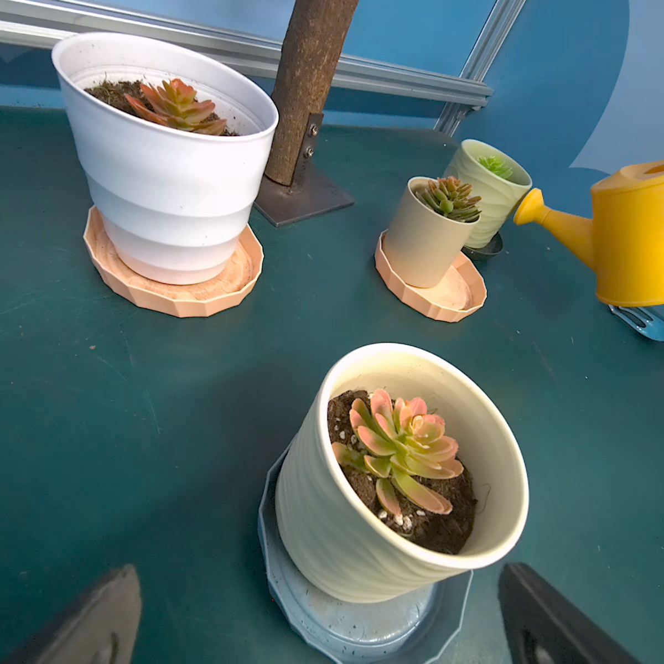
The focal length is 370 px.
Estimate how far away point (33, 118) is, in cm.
35.1
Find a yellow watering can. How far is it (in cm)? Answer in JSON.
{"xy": [643, 240], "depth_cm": 36.6}
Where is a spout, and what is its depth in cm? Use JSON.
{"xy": [572, 229], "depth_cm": 43.0}
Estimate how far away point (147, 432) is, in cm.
22.2
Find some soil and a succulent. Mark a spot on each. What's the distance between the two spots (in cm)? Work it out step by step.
Soil: pixel (440, 533), depth ≈ 17.2 cm
Succulent: pixel (403, 436), depth ≈ 17.4 cm
Offset in the image plane ≈ 4.4 cm
Depth offset = 17.4 - 17.2 = 0.2 cm
Total distance = √(offset in the image plane² + depth offset²) = √(4.4² + 0.2²) = 4.4 cm
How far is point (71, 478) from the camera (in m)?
0.20
